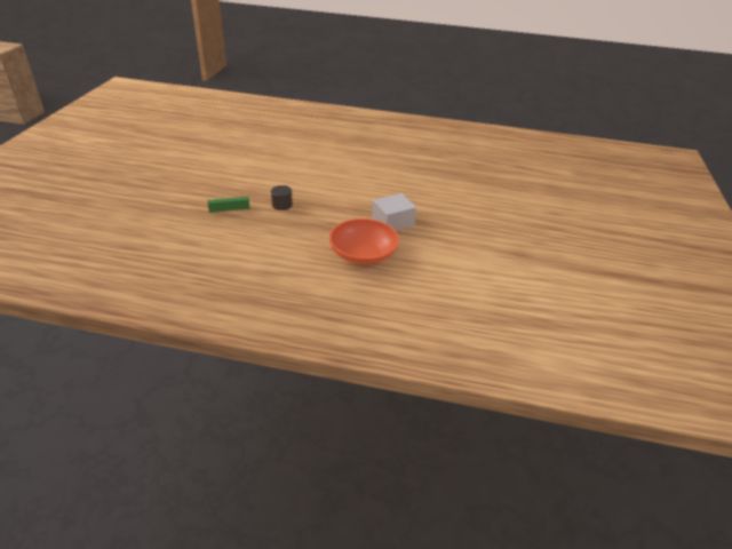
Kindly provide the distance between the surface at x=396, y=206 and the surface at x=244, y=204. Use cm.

28.9

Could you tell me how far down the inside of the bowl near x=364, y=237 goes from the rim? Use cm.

3.0

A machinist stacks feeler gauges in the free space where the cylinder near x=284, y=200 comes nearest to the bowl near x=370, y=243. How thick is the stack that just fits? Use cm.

13.5

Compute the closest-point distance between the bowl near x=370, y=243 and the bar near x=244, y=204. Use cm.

19.3

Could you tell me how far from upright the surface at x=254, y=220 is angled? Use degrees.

90

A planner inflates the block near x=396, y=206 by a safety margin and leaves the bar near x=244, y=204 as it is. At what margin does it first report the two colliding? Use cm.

23.4

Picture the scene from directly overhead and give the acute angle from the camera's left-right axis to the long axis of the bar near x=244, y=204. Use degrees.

14

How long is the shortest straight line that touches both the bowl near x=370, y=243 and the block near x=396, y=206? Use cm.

1.5

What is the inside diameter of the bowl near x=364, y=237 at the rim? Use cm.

11.2

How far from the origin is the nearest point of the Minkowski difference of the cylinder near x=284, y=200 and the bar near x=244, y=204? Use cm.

4.1

